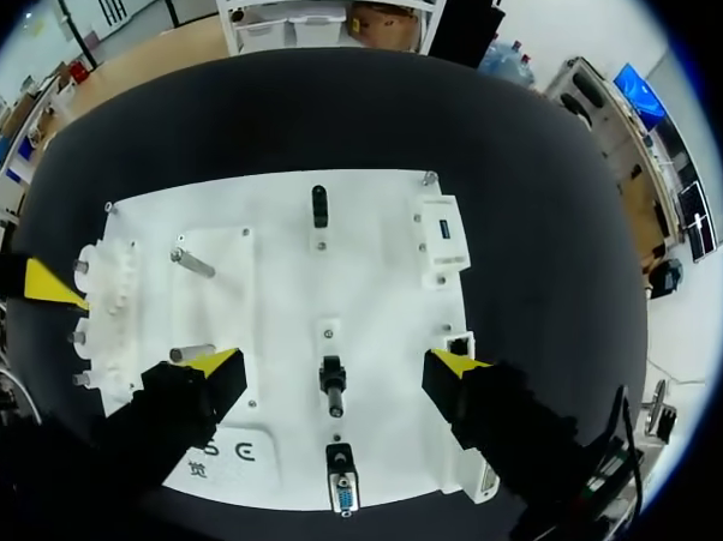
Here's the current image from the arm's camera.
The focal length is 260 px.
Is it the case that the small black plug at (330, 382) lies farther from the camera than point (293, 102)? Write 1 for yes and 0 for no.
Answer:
0
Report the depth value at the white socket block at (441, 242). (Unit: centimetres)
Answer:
Looks like 14 cm.
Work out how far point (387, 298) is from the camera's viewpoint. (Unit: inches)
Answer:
I'd say 6 in.
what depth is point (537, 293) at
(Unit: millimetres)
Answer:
The depth is 175 mm.
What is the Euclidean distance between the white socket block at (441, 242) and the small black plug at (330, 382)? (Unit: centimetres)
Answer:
I'd say 10 cm.
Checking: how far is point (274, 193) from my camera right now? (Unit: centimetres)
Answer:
Approximately 16 cm.
